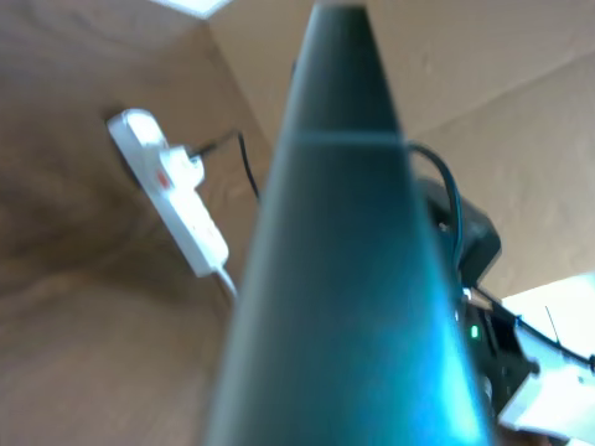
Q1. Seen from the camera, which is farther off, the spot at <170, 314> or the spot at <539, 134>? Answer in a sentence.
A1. Between the spot at <170, 314> and the spot at <539, 134>, the more distant from the lens is the spot at <539, 134>.

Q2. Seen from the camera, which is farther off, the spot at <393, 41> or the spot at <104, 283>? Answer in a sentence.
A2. Between the spot at <393, 41> and the spot at <104, 283>, the more distant from the lens is the spot at <393, 41>.

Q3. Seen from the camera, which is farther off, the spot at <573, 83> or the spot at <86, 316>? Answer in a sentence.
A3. Between the spot at <573, 83> and the spot at <86, 316>, the more distant from the lens is the spot at <573, 83>.

